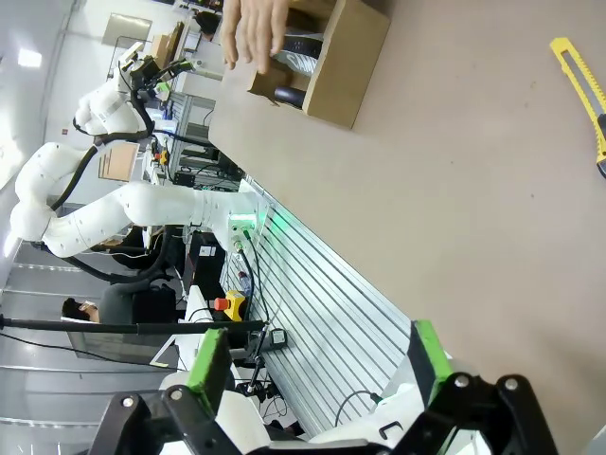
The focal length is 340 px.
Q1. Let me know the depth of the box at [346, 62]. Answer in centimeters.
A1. 42.8 cm.

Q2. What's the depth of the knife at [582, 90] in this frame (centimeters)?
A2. 21.2 cm.

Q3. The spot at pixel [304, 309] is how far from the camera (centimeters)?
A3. 79.5 cm.

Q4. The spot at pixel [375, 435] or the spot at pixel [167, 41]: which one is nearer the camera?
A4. The spot at pixel [375, 435].

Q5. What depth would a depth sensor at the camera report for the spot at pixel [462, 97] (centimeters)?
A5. 33.3 cm.

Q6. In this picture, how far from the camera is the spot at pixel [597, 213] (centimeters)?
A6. 21.2 cm.

